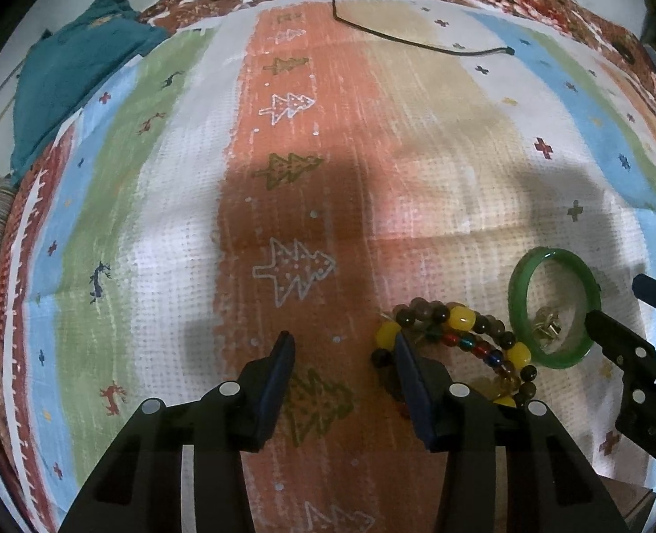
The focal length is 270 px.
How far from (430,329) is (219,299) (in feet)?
0.352

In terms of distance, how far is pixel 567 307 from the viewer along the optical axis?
0.116m

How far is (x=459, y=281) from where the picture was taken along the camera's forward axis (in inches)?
5.08

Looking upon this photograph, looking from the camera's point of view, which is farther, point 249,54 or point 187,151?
point 249,54

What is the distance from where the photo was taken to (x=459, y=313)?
0.123 meters

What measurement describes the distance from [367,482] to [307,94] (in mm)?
250

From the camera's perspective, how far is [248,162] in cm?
16.2

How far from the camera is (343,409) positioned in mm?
113

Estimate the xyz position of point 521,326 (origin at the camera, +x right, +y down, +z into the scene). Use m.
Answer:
(0.103, 0.032, 0.118)

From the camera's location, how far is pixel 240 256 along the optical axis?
5.54 inches

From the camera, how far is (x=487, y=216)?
0.451 ft

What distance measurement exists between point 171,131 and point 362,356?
226 mm

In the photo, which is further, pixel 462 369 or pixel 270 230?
pixel 270 230

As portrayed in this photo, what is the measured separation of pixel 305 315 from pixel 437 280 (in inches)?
2.68

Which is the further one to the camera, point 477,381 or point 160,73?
point 160,73

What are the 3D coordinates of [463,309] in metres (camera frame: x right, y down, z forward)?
(0.067, 0.021, 0.123)

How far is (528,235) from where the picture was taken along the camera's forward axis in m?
0.131

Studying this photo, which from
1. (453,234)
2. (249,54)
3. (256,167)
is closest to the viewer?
(453,234)

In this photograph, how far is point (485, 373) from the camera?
0.114m

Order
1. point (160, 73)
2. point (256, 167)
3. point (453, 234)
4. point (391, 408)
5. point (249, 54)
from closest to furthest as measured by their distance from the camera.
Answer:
point (391, 408) → point (453, 234) → point (256, 167) → point (249, 54) → point (160, 73)

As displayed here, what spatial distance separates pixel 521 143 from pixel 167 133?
28.4 cm

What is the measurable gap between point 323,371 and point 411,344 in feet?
0.145

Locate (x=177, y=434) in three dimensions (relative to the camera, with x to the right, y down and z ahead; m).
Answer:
(-0.043, 0.046, 0.057)
